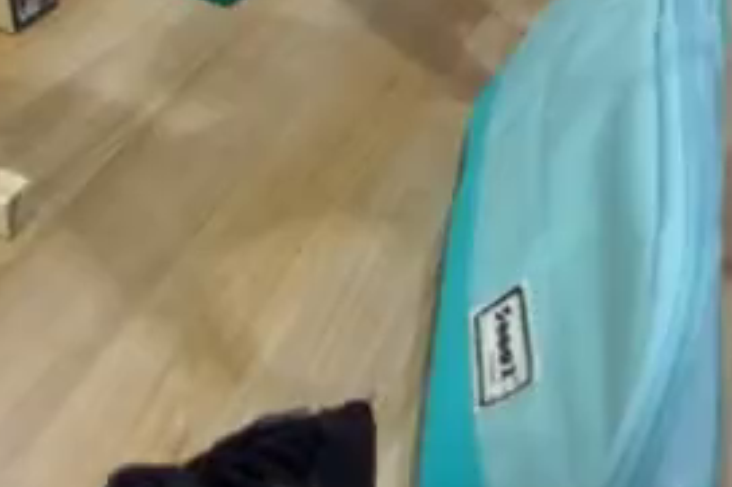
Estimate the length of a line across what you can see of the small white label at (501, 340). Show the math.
True span ≈ 2.5 cm
Endpoints: (497, 299), (507, 395)
Apparent span = √((507 − 497)² + (395 − 299)²) = 97 px
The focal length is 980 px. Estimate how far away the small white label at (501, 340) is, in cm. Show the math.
Depth = focal length × true span ÷ apparent span = 980 × 2.5 ÷ 97 = 25.3 cm
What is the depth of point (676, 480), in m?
0.203
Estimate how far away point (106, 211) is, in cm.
33.4
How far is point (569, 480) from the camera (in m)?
0.216
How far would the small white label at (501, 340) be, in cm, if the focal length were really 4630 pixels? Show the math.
Depth = focal length × true span ÷ apparent span = 4630 × 2.5 ÷ 97 = 119.3 cm
